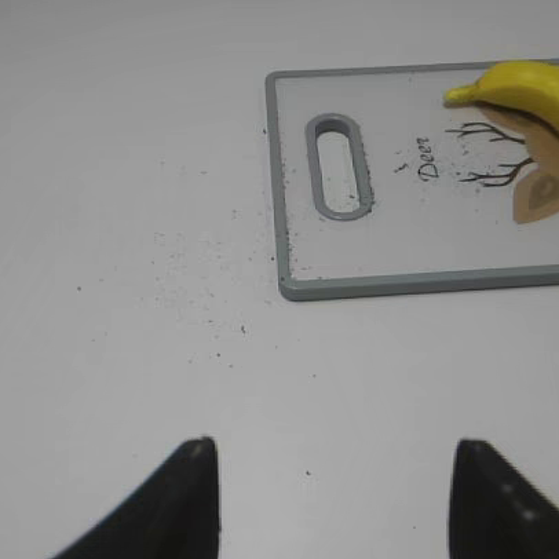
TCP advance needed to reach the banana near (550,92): 398 mm
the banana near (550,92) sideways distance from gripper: 154 mm to the right
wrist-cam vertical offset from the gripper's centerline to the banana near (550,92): 49 mm up
